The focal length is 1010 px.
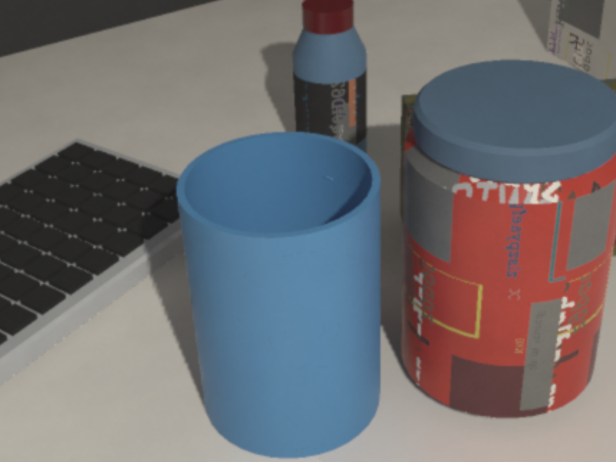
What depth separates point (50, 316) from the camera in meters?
0.49

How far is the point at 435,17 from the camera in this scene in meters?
0.81

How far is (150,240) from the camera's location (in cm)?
53.8

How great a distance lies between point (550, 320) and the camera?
1.320 feet

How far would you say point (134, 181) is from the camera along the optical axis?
58.4 centimetres

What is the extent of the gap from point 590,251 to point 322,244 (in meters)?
0.11

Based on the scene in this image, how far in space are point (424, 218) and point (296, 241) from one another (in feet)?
0.20

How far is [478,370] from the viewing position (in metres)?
0.42

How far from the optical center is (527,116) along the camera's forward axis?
1.257 feet

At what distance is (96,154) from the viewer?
2.011 feet

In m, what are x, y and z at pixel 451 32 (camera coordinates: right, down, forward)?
(0.111, -0.153, 0.784)

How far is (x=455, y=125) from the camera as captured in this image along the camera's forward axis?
1.246 ft

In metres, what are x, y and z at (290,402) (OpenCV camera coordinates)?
(-0.007, 0.069, 0.405)

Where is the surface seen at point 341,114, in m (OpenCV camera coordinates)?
(0.019, -0.069, 0.597)
